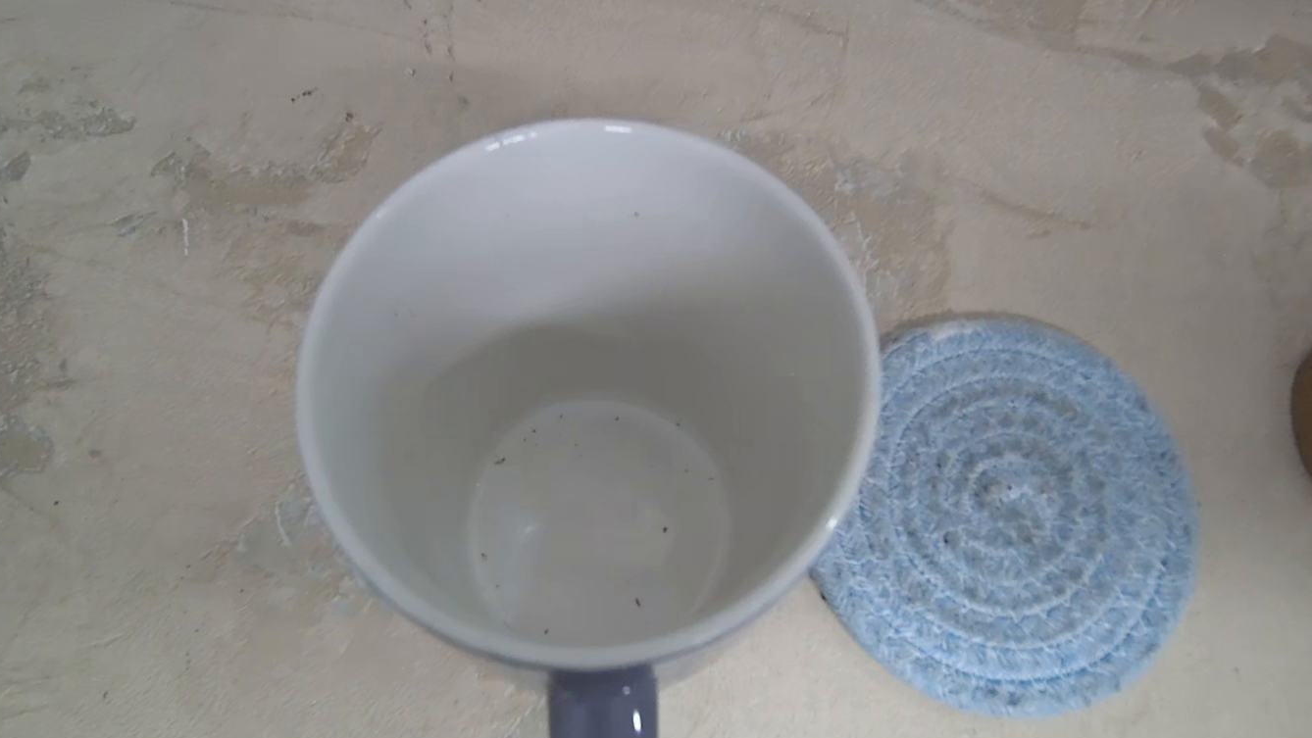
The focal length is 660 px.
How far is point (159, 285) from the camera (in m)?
0.210
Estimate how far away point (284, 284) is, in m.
0.209
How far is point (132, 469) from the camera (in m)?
0.200
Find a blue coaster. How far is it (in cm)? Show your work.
Position in the image: (1008, 563)
Opposite edges: (962, 708), (1078, 340)
Size in the image = sqrt((1078 - 962)^2 + (708 - 340)^2) = 386 px
True size: about 10.5 cm
Distance from the camera = focal length * true size / size in the image = 660 * 10.5 / 386 = 18.0 cm
